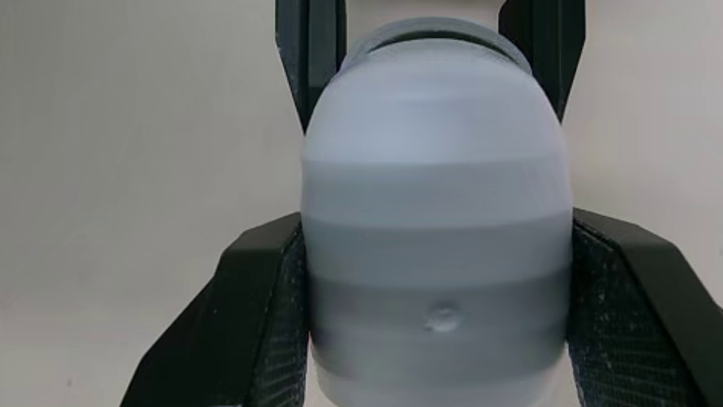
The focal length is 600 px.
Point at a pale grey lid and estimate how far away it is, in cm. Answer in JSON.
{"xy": [434, 263], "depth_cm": 7.9}
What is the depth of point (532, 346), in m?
0.085
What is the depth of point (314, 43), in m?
0.137
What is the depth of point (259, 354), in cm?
6.2
